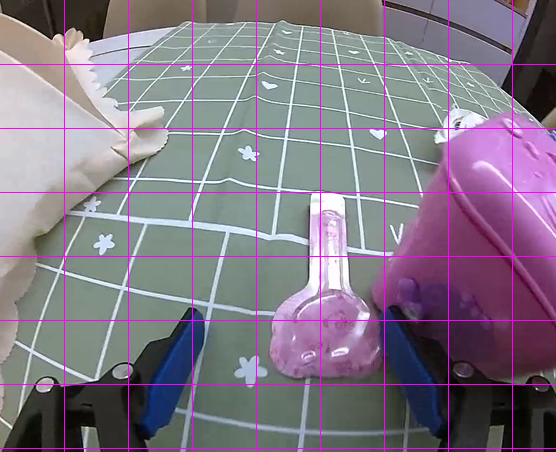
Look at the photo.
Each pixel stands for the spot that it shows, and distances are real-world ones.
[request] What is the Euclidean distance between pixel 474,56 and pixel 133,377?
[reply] Pixel 474,56 and pixel 133,377 are 136.8 cm apart.
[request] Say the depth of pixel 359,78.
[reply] Measured from the camera, pixel 359,78 is 28.1 cm away.
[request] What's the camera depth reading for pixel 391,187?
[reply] From where the picture was taken, pixel 391,187 is about 18.2 cm away.
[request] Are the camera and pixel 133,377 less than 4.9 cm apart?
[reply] no
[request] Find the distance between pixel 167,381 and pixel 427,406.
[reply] Pixel 427,406 lies at a distance from pixel 167,381 of about 7.7 cm.
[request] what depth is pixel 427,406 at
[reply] From the lens, pixel 427,406 is about 6.2 cm away.
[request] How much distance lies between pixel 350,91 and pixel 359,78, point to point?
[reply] As the crow flies, pixel 350,91 to pixel 359,78 is 4.1 cm.
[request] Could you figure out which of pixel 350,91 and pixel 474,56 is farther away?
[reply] In terms of distance to the camera, between pixel 350,91 and pixel 474,56 the larger belongs to pixel 474,56.
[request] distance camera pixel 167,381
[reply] Pixel 167,381 lies at roughly 7.6 cm from the camera.
